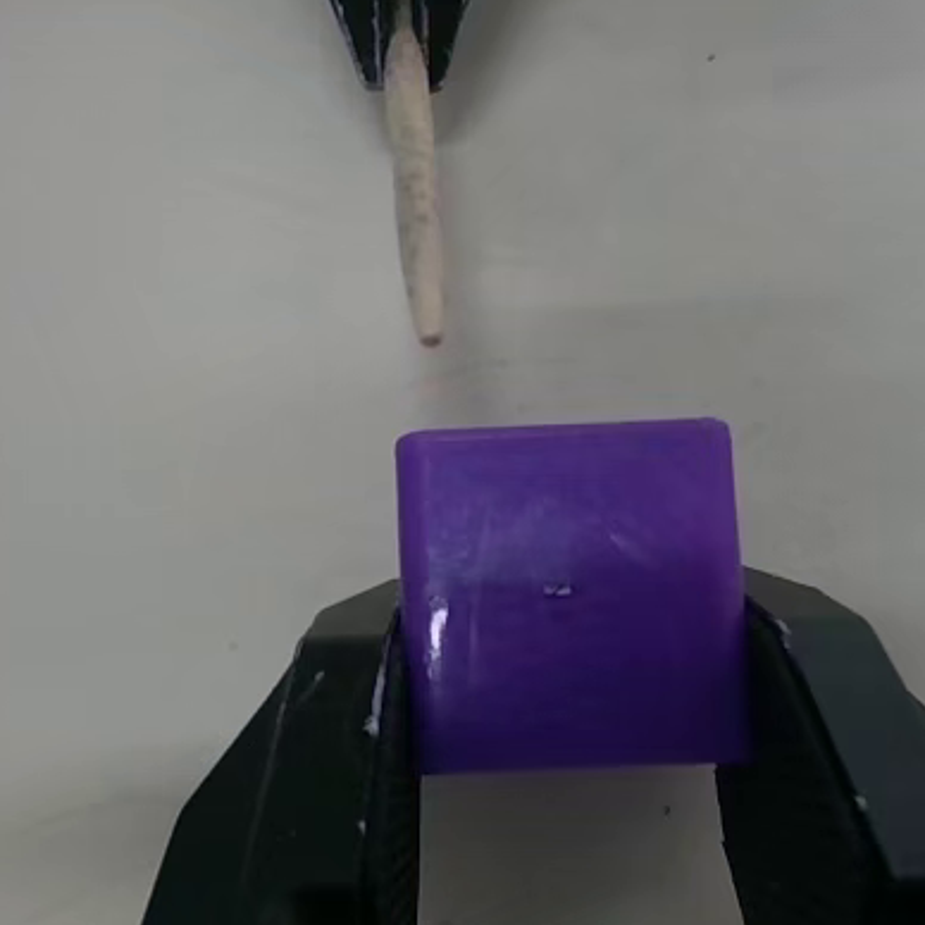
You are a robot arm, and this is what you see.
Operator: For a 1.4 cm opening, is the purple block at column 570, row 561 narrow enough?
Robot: no
